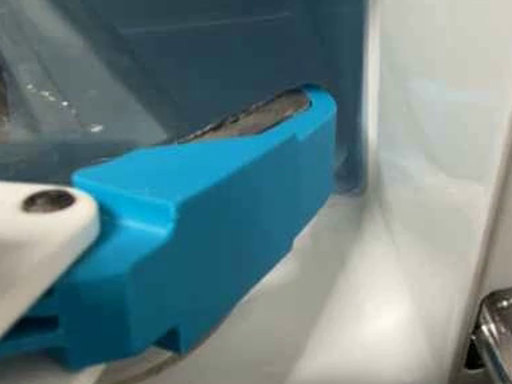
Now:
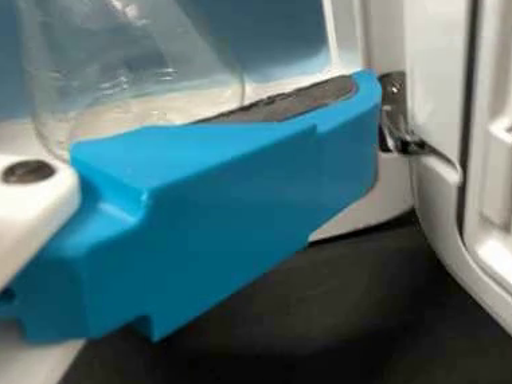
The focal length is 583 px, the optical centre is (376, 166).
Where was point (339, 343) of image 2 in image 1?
out of view
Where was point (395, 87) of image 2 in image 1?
[506, 301]
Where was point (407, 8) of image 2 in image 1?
out of view
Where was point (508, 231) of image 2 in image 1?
out of view
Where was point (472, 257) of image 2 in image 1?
out of view
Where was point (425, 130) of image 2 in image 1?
out of view
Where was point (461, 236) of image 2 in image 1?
out of view
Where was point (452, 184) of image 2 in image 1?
out of view
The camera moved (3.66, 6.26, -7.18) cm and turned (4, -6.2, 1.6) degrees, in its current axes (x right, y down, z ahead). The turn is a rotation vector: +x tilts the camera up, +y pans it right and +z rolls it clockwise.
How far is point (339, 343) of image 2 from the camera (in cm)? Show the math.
In image 1: out of view, so can't triangulate
Depth by eye: about 20.7 cm
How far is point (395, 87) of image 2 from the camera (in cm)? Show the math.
In image 1: (506, 301)
Lens distortion: small
Without the rotation = (506, 301) rotated by (-4, 6.2, -1.6) degrees = (582, 345)
Disparity in y = 345 - 87 = 258 px
Pixels from centre = 345 - 166 = 179 px
Depth = (focal length * move down - pixels from centre * move ahead) / disparity = (583 * 6.26 - 179 * (-7.18)) / 258 = (3649.58 - (-1285.22)) / 258 = 4934.8 / 258 = 19.1 cm
